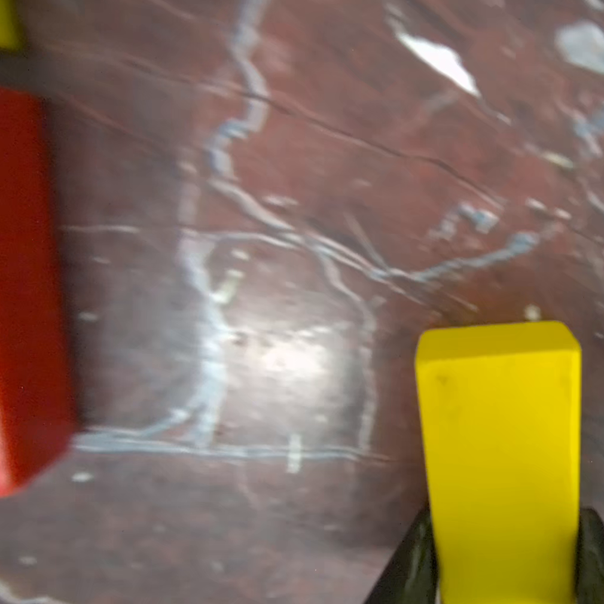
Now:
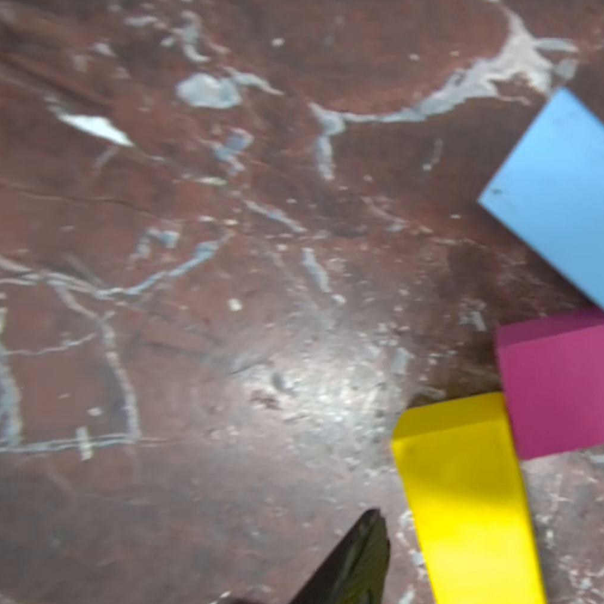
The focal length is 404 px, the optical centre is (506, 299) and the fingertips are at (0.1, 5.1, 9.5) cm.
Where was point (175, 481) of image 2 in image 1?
[393, 508]
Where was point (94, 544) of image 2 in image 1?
[267, 572]
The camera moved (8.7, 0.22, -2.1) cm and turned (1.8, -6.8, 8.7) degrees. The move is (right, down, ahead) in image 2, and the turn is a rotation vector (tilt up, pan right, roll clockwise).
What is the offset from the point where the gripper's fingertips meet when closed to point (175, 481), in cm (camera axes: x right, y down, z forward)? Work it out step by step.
Same point in image 1: (393, 508)
Lens distortion: small
With the camera's turn undone = (393, 508) rotated by (-1.8, 6.8, -8.7) degrees = (475, 531)
Shift in x = 475 - 175 = 300 px
Pixels from centre = 475 - 506 = -31 px
Depth = (focal length · move right - pixels from centre · move ahead) / shift = (404 · 8.7 - (-31) · (-2.1)) / 300 = (3514.8 - 65.1) / 300 = 3449.7 / 300 = 11.5 cm
Right of the camera ≈ -9.4 cm
Down from the camera ≈ 4.9 cm
From the fingertips = (right, down, depth) - fingertips = (-9.4, 4.9, 11.5) - (0.1, 5.1, 9.5) = (-9.5, -0.2, 2.0) cm
Between the fingers? no
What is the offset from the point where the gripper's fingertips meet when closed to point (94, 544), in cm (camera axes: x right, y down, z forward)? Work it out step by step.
Same point in image 1: (267, 572)
Lens distortion: small
With the camera's turn undone = (267, 572) rotated by (-1.8, 6.8, -8.7) degrees = (365, 604)
Shift in x = 365 - 94 = 271 px
Pixels from centre = 365 - 506 = -141 px
Depth = (focal length · move right - pixels from centre · move ahead) / shift = (404 · 8.7 - (-141) · (-2.1)) / 271 = (3514.8 - 296.1) / 271 = 3218.7 / 271 = 11.9 cm
Right of the camera ≈ -12.2 cm
Down from the camera ≈ 6.8 cm
From the fingertips = (right, down, depth) - fingertips = (-12.2, 6.8, 11.9) - (0.1, 5.1, 9.5) = (-12.3, 1.7, 2.4) cm
Between the fingers? no
